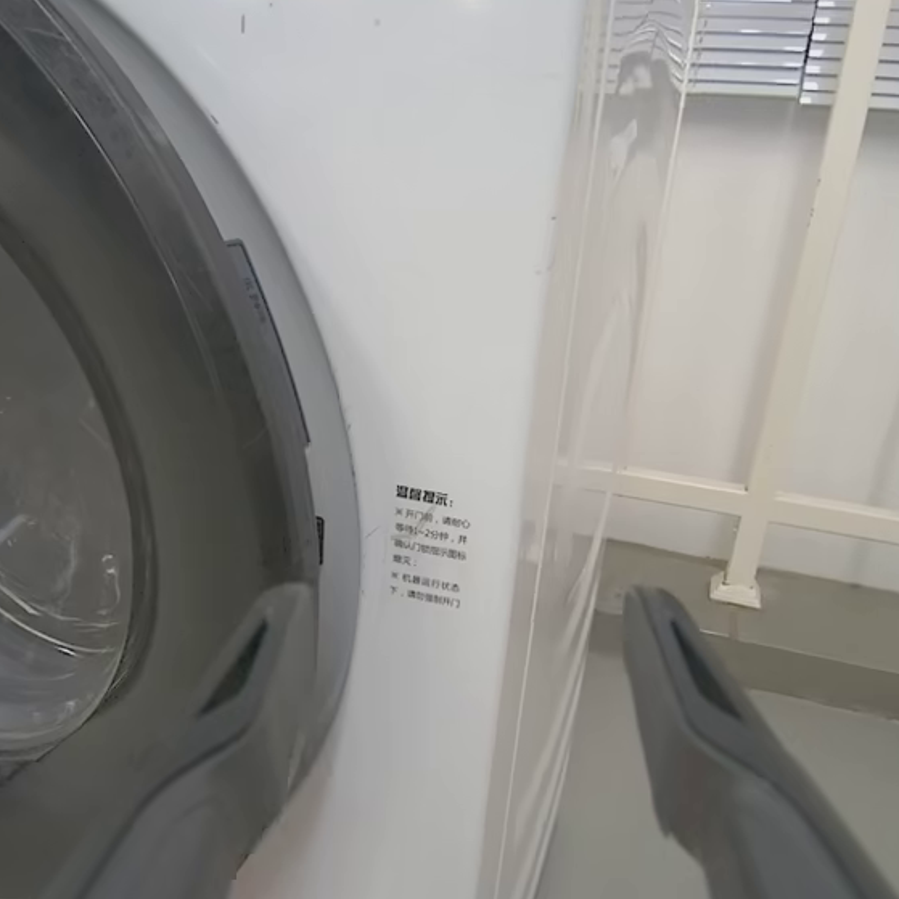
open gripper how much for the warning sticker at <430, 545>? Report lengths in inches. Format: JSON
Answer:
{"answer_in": 1.2}
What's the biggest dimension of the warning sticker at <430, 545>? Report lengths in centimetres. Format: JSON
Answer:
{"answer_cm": 4.7}
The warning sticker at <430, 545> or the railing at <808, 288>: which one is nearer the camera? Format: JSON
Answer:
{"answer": "warning sticker"}
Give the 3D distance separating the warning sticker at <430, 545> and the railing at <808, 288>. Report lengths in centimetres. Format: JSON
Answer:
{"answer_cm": 83.3}
